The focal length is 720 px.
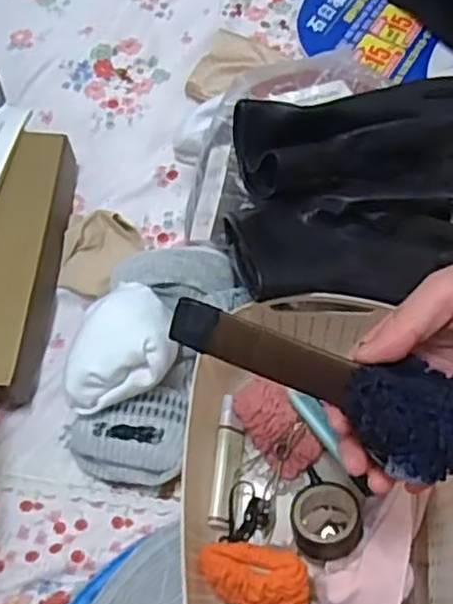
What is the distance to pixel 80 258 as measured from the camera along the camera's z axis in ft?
1.833

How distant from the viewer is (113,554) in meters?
0.486

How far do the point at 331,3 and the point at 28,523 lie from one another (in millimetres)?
512

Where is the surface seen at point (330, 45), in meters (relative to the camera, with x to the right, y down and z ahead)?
(0.096, -0.238, 0.643)

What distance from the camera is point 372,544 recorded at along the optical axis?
1.428 ft

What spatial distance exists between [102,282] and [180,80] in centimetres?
20.3

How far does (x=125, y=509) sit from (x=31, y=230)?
8.49 inches

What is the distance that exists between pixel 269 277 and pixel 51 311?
0.200 m

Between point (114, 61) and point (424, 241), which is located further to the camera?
point (114, 61)

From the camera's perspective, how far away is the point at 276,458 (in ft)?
1.587

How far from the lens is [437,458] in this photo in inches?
12.89

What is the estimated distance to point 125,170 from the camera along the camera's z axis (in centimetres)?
59.8

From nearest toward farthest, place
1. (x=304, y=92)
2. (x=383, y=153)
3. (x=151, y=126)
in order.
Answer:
(x=383, y=153)
(x=304, y=92)
(x=151, y=126)

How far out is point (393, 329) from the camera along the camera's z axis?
343 millimetres

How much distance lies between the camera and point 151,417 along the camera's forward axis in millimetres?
489

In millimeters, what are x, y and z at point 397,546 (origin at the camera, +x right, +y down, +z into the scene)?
(102, 144, 435)

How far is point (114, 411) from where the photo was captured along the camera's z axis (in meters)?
0.487

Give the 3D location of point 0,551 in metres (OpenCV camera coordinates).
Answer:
(-0.144, 0.158, 0.486)

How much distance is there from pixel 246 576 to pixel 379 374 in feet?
0.528

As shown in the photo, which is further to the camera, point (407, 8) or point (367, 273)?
point (407, 8)

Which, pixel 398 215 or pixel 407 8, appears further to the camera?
pixel 407 8

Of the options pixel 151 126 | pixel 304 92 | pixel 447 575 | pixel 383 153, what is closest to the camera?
pixel 447 575

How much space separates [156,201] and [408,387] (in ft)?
1.035
